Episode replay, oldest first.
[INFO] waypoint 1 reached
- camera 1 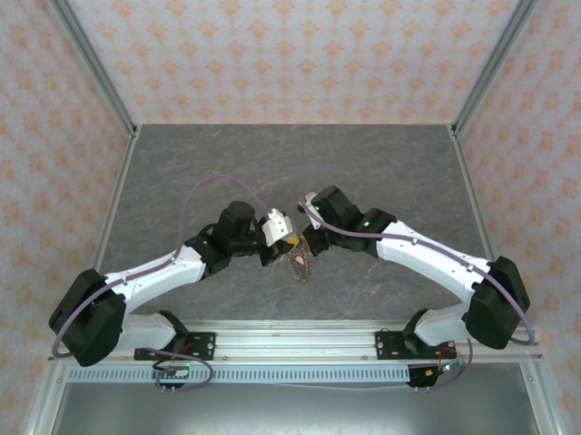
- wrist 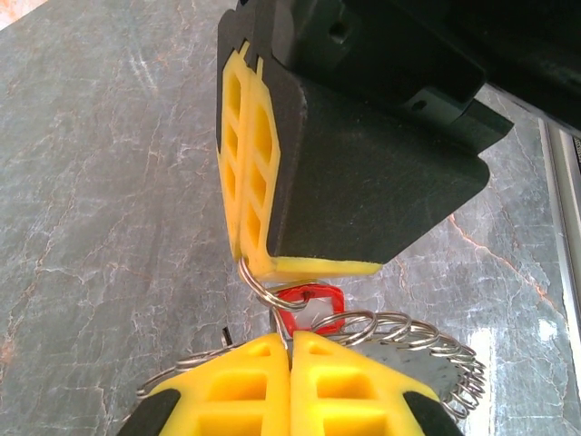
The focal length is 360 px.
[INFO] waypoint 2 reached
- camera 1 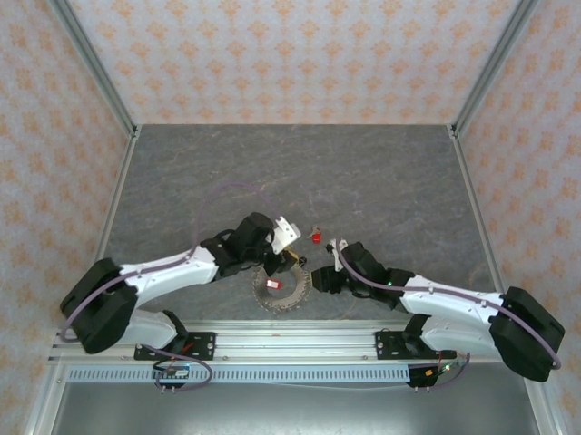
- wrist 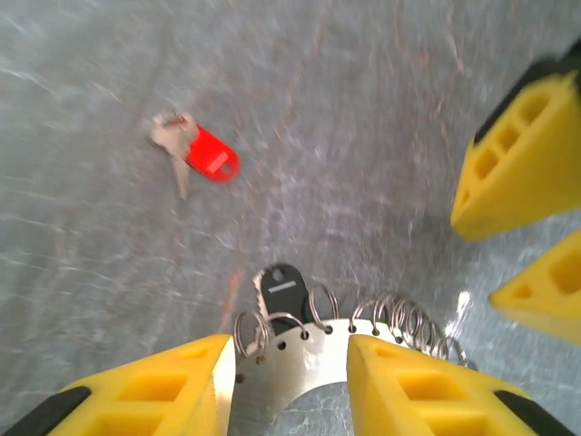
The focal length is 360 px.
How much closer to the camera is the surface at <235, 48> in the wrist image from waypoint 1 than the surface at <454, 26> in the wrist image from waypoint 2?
6.8 inches.

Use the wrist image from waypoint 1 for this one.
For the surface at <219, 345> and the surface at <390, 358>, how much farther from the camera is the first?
Approximately 4.5 inches.

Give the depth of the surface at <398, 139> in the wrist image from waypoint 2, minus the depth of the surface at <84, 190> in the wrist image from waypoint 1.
-4.2 inches.

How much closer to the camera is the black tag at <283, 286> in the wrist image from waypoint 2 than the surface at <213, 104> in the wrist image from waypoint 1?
8.4 inches.

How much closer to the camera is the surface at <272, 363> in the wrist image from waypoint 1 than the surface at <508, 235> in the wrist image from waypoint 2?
4.9 inches.

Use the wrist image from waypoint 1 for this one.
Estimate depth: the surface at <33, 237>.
Approximately 11.5 inches.

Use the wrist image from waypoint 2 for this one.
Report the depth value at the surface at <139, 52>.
Approximately 8.9 inches.

